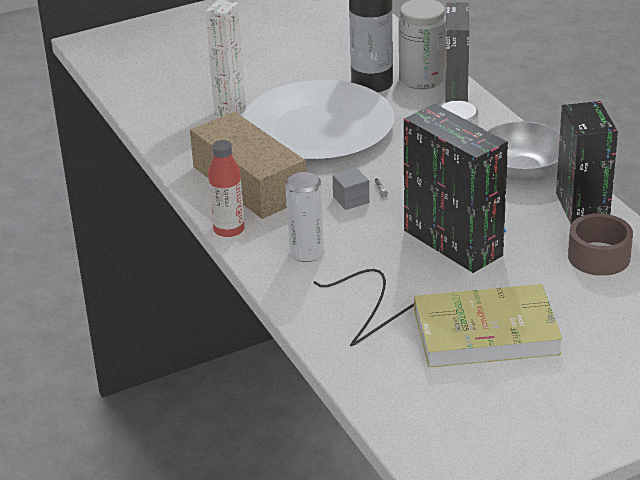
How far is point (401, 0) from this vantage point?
5.02 meters

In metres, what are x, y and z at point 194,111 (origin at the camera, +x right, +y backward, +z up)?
(-0.222, -2.696, 0.227)

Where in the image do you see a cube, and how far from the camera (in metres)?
(351, 188), 2.410 metres

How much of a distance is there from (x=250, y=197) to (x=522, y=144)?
1.554 ft

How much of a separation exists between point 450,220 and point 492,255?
8.7 cm

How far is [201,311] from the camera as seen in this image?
3.47 m

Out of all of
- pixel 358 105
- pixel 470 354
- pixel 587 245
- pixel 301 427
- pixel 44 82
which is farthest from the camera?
pixel 44 82

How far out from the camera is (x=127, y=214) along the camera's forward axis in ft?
10.61

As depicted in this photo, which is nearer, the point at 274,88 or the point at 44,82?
the point at 274,88

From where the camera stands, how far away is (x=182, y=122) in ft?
8.75

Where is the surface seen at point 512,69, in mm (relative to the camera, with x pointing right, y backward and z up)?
(583, -4620, 516)

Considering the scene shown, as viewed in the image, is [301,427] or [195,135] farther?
[301,427]

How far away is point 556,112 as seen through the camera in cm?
440.7

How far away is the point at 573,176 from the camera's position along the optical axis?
2.33m

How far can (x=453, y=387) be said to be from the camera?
2074mm

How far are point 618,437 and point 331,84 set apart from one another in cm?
97.9

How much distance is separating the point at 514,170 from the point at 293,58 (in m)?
0.59

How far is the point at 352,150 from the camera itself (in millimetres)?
2538
